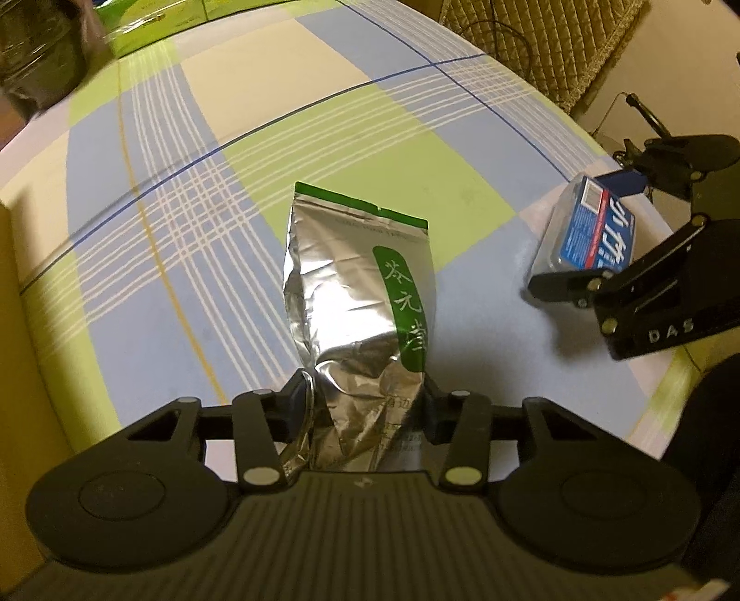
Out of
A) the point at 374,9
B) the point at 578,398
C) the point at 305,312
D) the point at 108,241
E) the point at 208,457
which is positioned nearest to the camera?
the point at 305,312

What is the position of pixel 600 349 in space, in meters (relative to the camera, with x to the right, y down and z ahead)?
(0.161, 0.038, 0.192)

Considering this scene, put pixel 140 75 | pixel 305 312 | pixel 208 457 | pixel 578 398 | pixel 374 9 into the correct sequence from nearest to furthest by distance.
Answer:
1. pixel 305 312
2. pixel 208 457
3. pixel 578 398
4. pixel 140 75
5. pixel 374 9

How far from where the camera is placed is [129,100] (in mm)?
254

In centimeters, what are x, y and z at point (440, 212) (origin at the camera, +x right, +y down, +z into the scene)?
(5.1, -5.3, 22.1)

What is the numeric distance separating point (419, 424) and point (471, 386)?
0.228ft

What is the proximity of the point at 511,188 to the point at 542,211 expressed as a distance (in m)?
0.029

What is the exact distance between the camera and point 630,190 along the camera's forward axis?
0.555 ft

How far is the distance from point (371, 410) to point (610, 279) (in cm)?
11.7

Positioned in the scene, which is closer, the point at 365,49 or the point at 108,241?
the point at 108,241

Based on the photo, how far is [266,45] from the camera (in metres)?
0.287

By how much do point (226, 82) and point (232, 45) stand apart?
0.263 ft

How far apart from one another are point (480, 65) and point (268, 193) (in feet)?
0.899

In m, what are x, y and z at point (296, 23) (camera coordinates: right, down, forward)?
(-0.080, -0.316, 0.307)

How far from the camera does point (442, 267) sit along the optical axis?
0.677ft

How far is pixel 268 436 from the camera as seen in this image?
2.93 inches

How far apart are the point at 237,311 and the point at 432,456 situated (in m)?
0.134

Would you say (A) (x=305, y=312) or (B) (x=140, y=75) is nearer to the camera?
(A) (x=305, y=312)

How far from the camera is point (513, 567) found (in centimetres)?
3.5

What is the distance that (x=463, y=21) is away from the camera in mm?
637

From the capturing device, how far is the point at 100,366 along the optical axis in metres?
0.168

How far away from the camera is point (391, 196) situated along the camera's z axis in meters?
0.223
